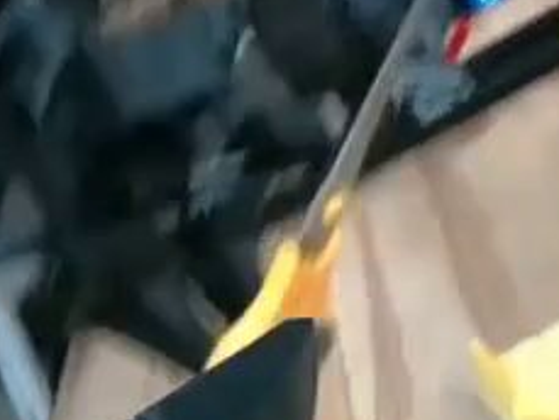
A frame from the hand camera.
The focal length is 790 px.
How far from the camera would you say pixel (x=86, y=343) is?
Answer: 79.2 centimetres
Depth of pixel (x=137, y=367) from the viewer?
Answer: 70.7 centimetres
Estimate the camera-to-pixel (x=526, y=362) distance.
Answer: 44.6 centimetres
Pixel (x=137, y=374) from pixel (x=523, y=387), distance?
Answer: 38.2 centimetres
